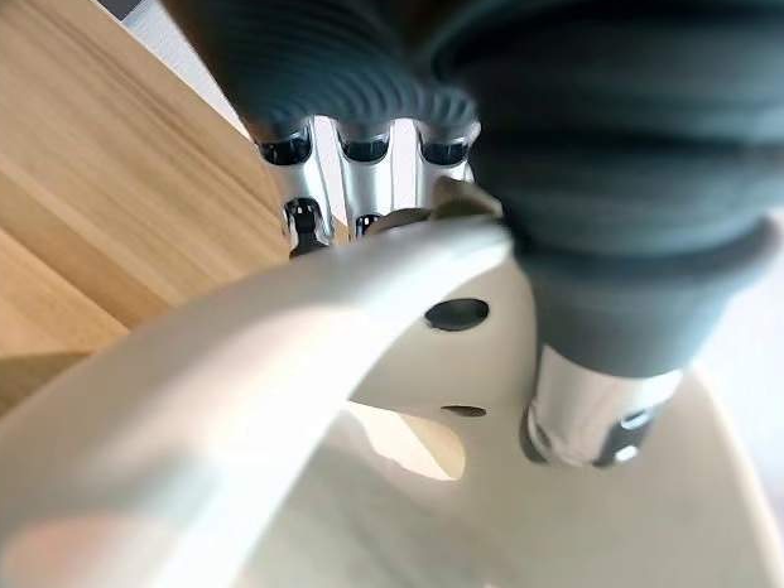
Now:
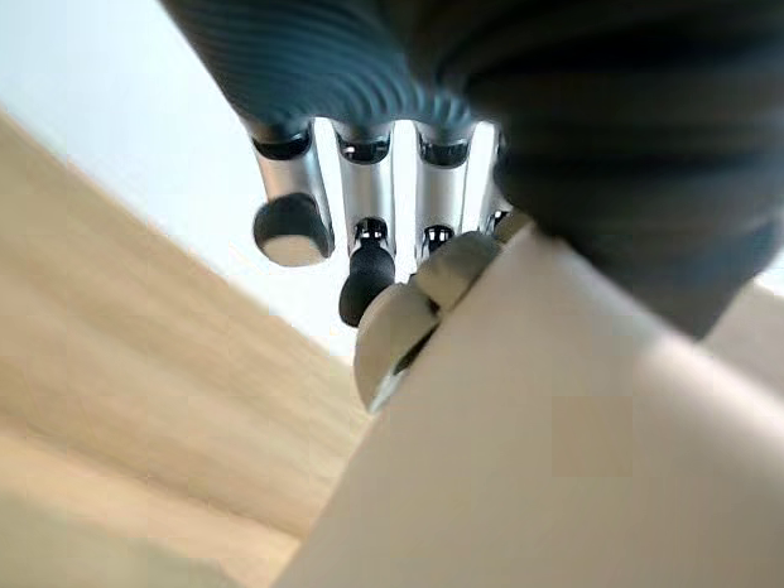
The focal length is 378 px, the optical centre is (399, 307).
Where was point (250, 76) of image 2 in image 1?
on the gripper
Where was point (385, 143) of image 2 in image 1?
on the gripper
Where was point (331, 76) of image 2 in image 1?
on the gripper
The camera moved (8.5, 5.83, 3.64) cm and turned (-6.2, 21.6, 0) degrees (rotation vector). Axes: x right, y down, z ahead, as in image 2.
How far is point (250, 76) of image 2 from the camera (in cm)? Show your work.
In image 1: it moves with the camera, so can't triangulate
Depth by eye ≈ 6.9 cm
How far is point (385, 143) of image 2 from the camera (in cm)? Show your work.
In image 1: it moves with the camera, so can't triangulate
Depth by eye ≈ 9.6 cm
